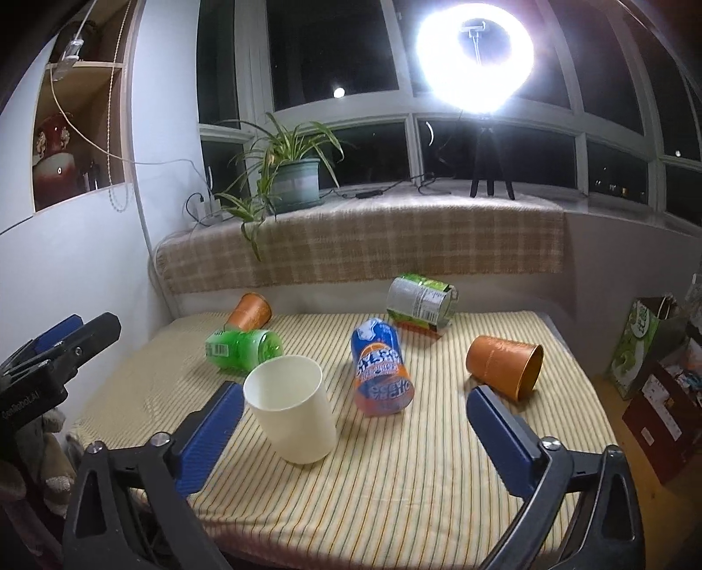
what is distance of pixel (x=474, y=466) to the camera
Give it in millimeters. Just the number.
210
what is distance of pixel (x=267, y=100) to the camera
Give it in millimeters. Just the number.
962
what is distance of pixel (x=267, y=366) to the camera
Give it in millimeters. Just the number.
254
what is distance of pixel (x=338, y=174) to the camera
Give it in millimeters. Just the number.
1157
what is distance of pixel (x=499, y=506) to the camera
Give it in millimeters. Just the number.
163
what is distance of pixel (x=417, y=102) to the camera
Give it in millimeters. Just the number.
898
